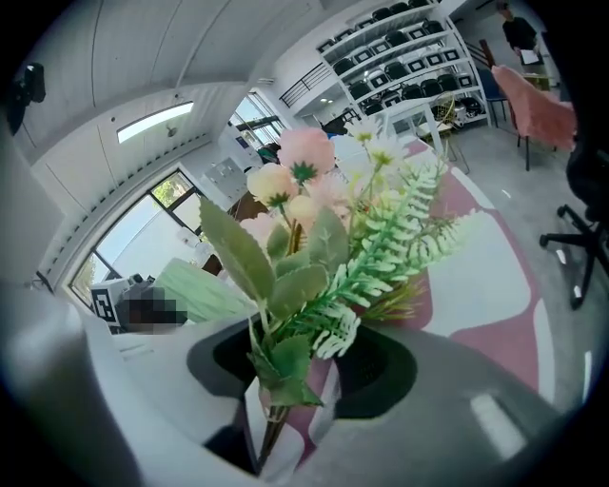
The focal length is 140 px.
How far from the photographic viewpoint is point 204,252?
8.225 feet

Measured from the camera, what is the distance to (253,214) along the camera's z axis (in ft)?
1.739

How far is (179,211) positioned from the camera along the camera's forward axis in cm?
271.9

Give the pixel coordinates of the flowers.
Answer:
(314, 219)

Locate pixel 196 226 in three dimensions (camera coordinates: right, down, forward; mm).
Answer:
(-2539, -316, 3015)

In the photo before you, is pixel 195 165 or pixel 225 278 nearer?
pixel 225 278

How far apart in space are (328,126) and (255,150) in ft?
9.568

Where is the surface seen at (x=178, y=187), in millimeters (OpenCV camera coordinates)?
(-2966, -1256, 2717)

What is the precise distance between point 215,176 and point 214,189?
0.294m

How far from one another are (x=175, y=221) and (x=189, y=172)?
1.190m

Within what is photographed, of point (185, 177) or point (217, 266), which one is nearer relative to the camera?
point (217, 266)

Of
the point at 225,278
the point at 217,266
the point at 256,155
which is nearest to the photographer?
the point at 225,278

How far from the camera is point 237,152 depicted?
3.687 meters

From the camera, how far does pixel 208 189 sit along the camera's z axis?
2887mm

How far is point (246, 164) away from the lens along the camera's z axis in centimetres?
388.8

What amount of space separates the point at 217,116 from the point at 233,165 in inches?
53.79

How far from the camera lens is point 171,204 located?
8.483ft

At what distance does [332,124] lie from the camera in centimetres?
219.1
